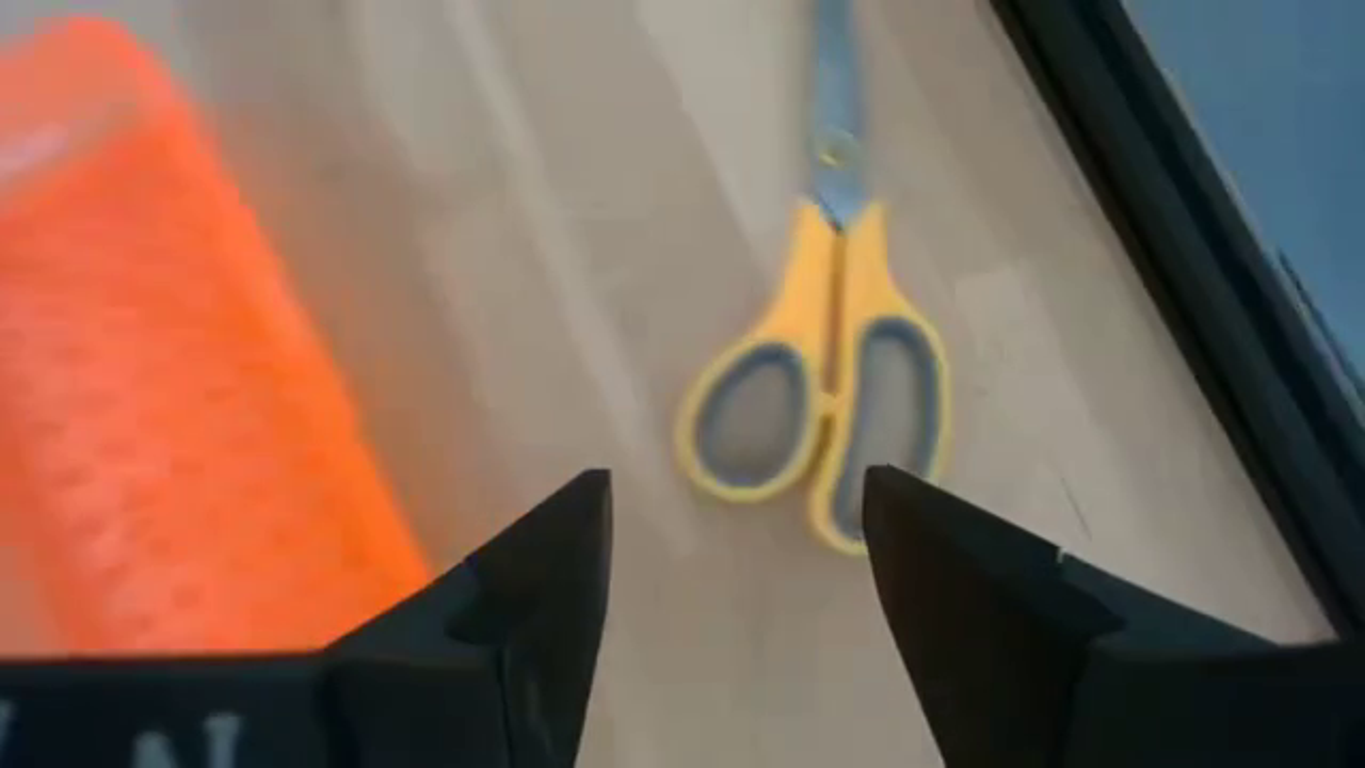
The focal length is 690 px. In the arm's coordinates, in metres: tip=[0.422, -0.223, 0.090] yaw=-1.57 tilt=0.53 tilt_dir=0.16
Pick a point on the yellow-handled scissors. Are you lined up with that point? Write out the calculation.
Yellow-handled scissors: at (841, 308)
Where the gripper would land: (746, 500)
Offset right in the picture: about 0.028 m
Offset up in the picture: about 0.055 m
Picture right, in the arm's axes = (cos(yaw), sin(yaw)) = (cos(-1.57), sin(-1.57)) = (0.001, -1.000)
Picture up, in the arm's axes = (-sin(yaw), cos(yaw)) = (1.000, 0.001)
Move = offset right * picture right + offset up * picture up = 0.028 * (0.001, -1.000) + 0.055 * (1.000, 0.001) = (0.055, -0.028) m
New position = tip + move = (0.422, -0.223) + (0.055, -0.028) = (0.477, -0.251) m
Distance to move = sqrt(0.055^2 + (-0.028)^2) = 0.062 m
Lined up (within 0.02 m)? 0.062 >= 0.02, so no
